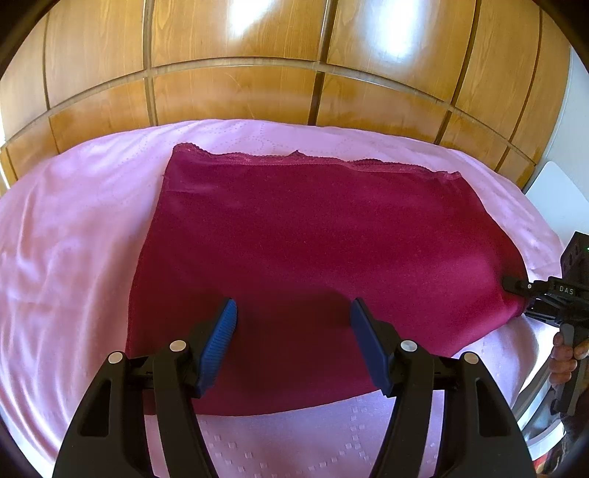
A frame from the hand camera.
Q: So is the wooden panelled headboard at (x=294, y=66) further from the camera than 80 cm, would you say? (yes/no)
A: no
Q: What distance is pixel (x=330, y=77) from the camera at?
A: 39.8 cm
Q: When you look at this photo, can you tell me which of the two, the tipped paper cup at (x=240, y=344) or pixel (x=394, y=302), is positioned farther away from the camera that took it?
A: No tipped paper cup in view, so I can't say.
Q: Pixel (x=330, y=405) or pixel (x=286, y=176): which one is farther away from the camera?
A: pixel (x=286, y=176)
Q: What's the depth to the dark red garment at (x=313, y=257)?
A: 15.8 cm
